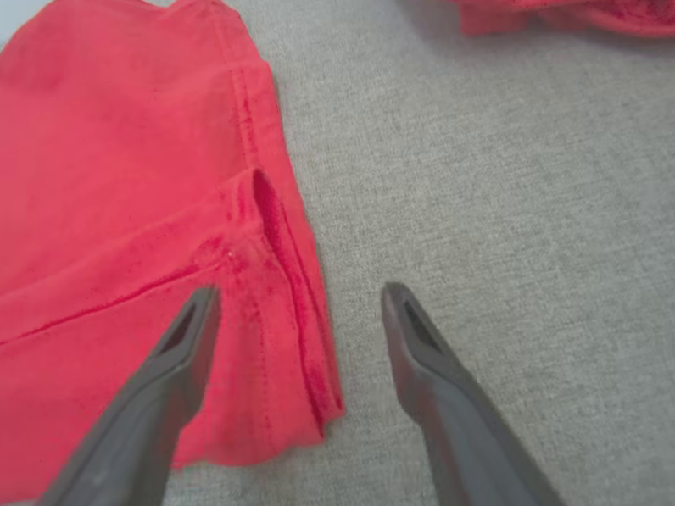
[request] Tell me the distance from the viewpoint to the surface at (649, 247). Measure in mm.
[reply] 112 millimetres
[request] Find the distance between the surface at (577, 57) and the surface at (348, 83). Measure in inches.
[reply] 3.1 inches
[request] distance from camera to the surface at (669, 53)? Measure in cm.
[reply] 14.7 centimetres
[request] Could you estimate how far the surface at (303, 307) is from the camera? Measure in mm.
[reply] 117 millimetres
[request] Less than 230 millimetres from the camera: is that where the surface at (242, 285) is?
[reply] yes
